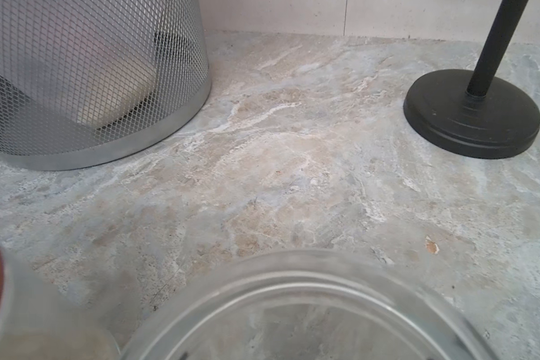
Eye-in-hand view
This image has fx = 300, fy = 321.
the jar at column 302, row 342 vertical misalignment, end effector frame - down 5 centimeters
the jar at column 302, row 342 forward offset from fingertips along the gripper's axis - 4 centimeters
